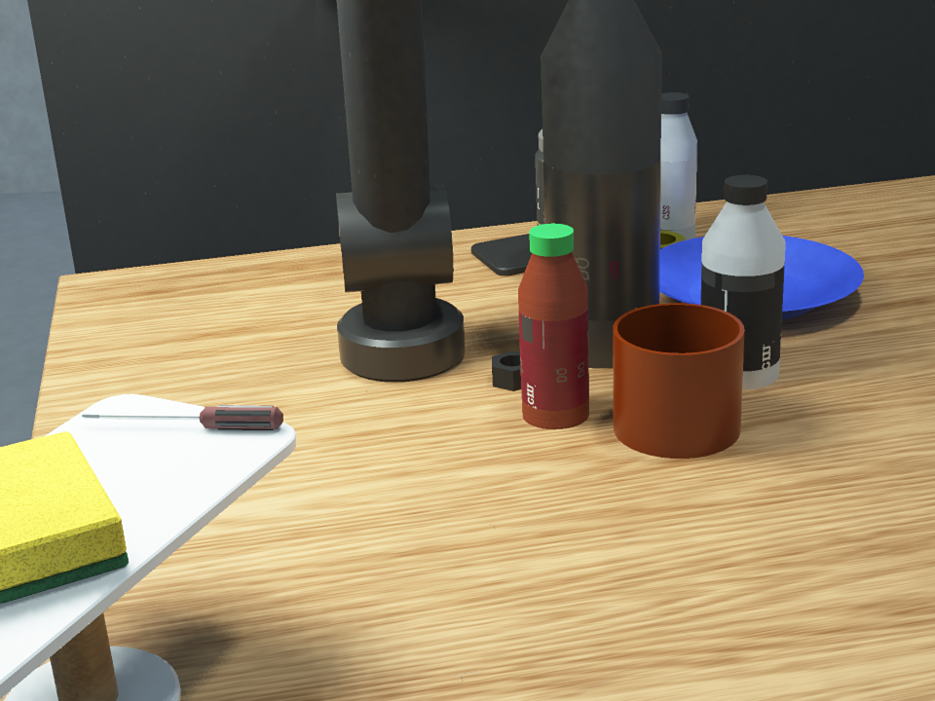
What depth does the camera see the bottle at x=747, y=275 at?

Measured from the camera, the bottle at x=747, y=275 is 98.4 cm away.

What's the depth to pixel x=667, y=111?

Pixel x=667, y=111 has a depth from the camera of 126.4 cm.

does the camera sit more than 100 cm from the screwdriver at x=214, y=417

No.

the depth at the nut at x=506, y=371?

Relative to the camera, the nut at x=506, y=371 sits at a depth of 103.4 cm.

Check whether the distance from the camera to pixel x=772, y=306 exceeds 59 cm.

Yes.

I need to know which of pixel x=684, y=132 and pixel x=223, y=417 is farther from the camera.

Checking pixel x=684, y=132 against pixel x=223, y=417, the farther from the camera turns out to be pixel x=684, y=132.

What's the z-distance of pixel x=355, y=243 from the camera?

From the lens, pixel x=355, y=243 is about 102.3 cm away.

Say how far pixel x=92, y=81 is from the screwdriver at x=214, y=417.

The estimated distance from the screwdriver at x=214, y=417 to pixel x=92, y=81 is 84.9 cm.

